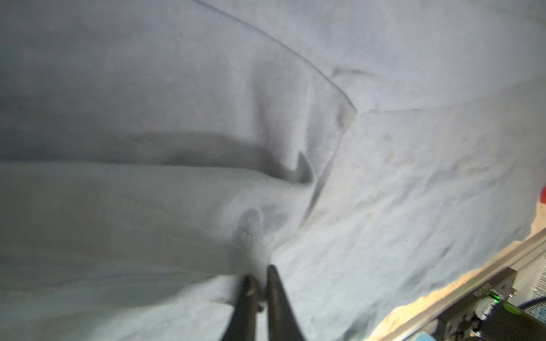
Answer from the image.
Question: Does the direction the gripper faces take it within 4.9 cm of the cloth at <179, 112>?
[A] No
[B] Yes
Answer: [A]

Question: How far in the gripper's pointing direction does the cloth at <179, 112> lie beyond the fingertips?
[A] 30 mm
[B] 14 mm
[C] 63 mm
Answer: [B]

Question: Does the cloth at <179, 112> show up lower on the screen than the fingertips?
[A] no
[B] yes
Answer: [A]

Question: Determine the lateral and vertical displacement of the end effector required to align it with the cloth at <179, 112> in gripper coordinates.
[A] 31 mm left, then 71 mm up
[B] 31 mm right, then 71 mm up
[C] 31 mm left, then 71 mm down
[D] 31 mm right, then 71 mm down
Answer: [A]

